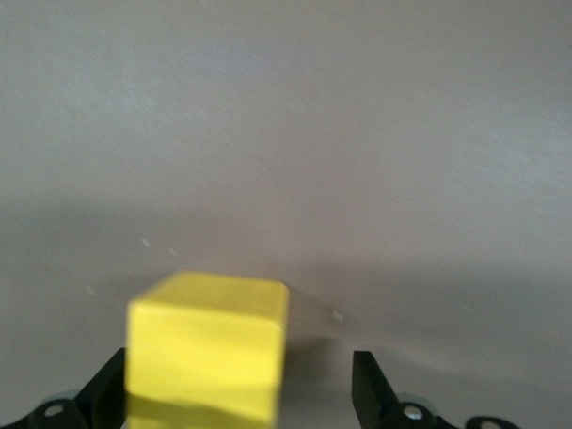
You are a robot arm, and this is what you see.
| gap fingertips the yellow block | 6.0 centimetres |
